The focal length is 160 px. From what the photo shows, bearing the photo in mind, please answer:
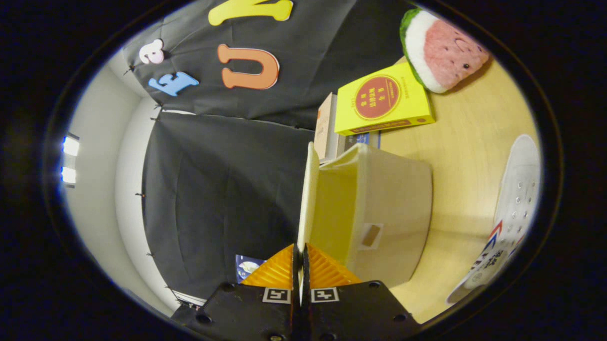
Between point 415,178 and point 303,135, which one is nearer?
point 415,178

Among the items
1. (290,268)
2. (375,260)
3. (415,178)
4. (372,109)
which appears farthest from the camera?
(372,109)

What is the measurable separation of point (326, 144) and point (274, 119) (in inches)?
24.49

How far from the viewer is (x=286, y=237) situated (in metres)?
1.026

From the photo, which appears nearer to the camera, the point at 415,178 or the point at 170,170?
the point at 415,178

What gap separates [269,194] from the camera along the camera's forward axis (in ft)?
3.344

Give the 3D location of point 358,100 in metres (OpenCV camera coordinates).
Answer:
(0.140, -0.207, 0.360)

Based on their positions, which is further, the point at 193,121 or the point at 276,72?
the point at 193,121

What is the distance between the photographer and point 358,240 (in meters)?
0.156

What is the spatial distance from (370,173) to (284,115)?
854mm

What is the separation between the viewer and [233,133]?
3.169 feet

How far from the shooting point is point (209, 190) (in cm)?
94.5

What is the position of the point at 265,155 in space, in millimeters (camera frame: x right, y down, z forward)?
(-243, -111, 1010)

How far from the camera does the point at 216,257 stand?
90.6 centimetres

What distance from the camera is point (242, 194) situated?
98.9 centimetres

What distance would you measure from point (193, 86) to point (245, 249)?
1.279 meters

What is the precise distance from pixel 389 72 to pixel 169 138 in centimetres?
136.2

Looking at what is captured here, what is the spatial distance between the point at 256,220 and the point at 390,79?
1094 mm

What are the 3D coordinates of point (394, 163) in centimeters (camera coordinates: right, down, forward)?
(12.1, -1.1, 18.8)

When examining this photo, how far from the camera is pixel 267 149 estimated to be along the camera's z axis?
1.009m

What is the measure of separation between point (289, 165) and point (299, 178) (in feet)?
0.386

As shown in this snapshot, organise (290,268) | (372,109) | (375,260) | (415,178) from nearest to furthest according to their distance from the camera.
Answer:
1. (290,268)
2. (375,260)
3. (415,178)
4. (372,109)

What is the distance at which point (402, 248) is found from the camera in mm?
174
